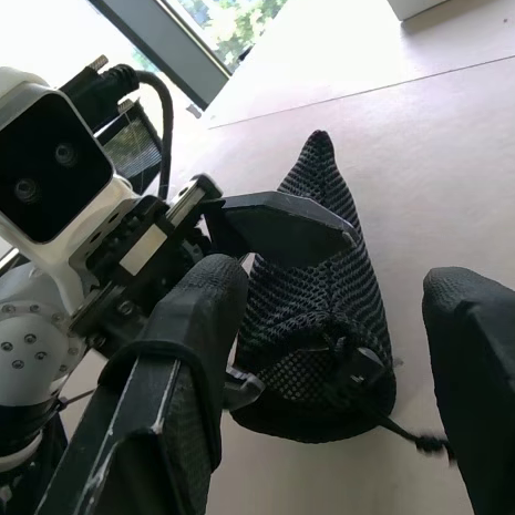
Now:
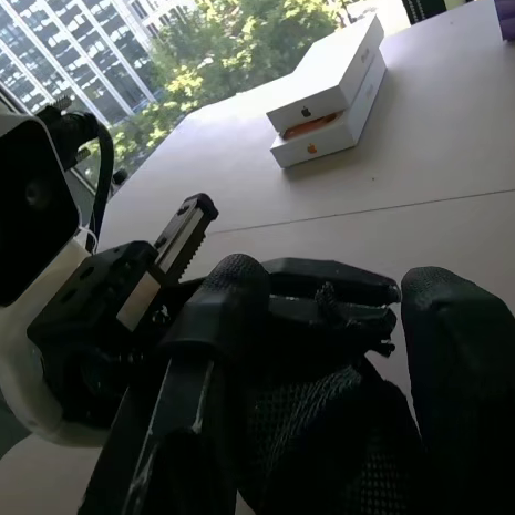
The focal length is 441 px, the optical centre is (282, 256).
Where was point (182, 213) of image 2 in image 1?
moved
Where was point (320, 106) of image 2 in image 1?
out of view
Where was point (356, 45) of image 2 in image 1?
out of view
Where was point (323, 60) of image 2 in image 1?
out of view
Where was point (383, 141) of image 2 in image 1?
out of view
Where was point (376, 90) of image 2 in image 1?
out of view
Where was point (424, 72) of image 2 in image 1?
out of view
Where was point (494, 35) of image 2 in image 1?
out of view
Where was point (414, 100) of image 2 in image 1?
out of view
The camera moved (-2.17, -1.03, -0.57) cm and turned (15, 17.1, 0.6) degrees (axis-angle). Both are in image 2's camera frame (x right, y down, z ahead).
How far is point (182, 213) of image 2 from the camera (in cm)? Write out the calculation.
Same point in image 1: it moved, so can't triangulate
Depth by eye ≈ 18.1 cm
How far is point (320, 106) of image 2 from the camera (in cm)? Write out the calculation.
Same point in image 1: out of view, so can't triangulate
Depth by eye ≈ 41.4 cm
